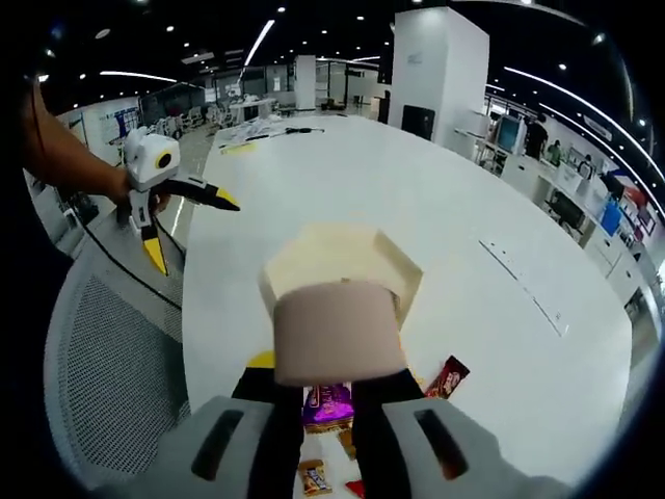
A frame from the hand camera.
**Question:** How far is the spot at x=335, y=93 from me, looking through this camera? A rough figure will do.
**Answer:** 559 centimetres

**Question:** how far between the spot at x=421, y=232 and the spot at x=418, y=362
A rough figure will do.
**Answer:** 27 centimetres

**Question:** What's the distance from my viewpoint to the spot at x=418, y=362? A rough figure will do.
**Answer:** 23 centimetres

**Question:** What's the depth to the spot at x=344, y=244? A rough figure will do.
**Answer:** 37 centimetres

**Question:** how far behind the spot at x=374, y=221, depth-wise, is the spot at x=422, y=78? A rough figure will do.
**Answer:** 159 centimetres

